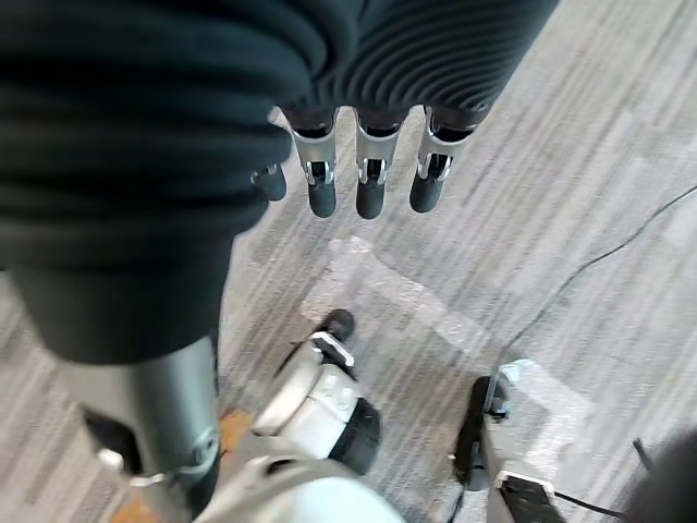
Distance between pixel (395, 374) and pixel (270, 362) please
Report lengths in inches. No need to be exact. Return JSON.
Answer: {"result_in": 10}
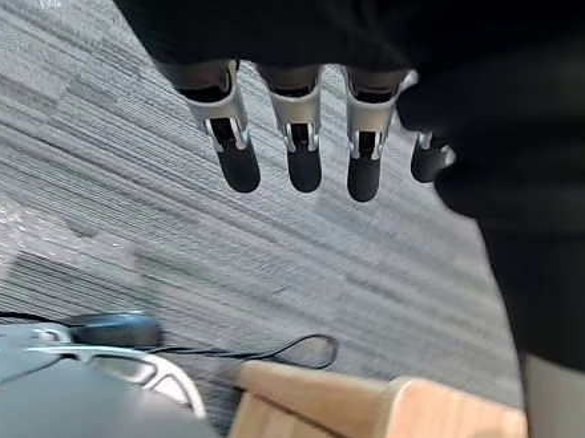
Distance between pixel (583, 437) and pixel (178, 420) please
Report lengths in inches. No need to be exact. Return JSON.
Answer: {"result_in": 7}
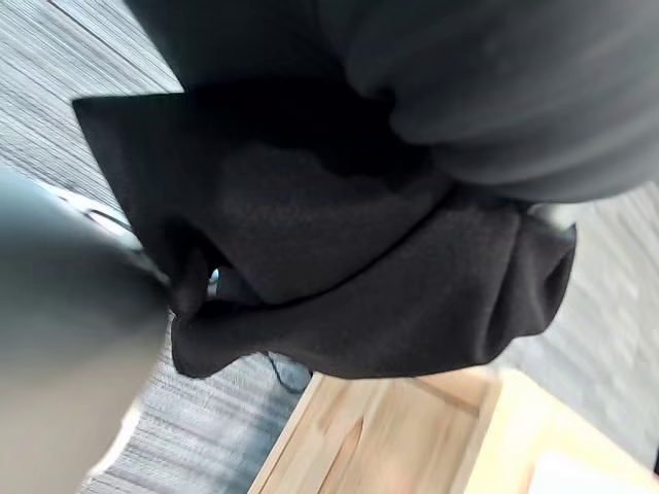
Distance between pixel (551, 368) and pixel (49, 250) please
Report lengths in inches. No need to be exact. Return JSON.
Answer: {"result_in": 50}
